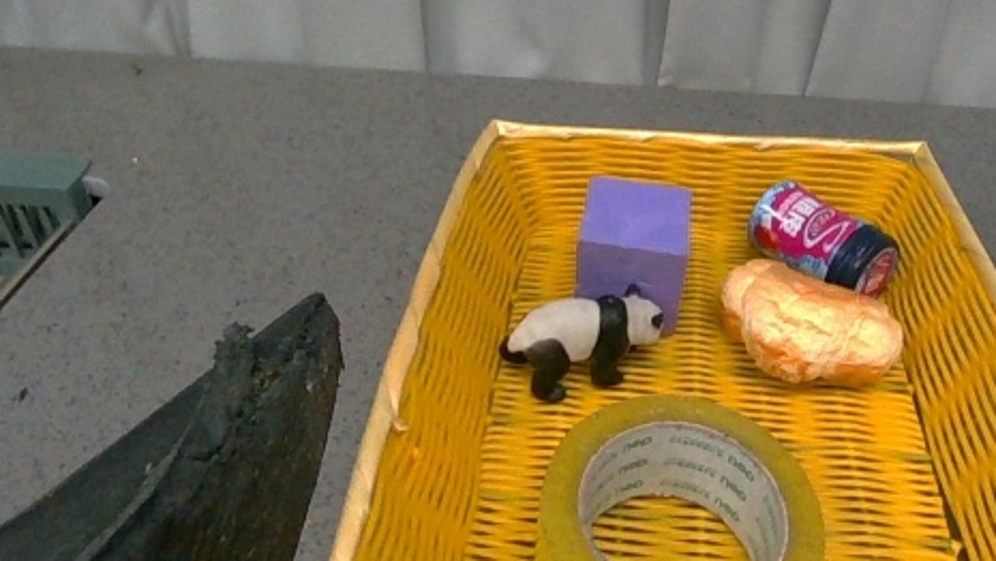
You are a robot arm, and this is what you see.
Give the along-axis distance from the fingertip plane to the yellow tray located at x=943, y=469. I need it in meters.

0.203 m

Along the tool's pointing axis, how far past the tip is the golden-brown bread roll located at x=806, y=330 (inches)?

9.7 in

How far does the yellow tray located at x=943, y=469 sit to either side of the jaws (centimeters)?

Right by 15.2 cm

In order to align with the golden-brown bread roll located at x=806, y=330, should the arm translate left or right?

Right

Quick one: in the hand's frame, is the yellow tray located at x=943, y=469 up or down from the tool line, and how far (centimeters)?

Down by 26.5 cm

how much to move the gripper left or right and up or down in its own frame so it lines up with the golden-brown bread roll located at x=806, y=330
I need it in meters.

Right by 0.088 m, down by 0.215 m

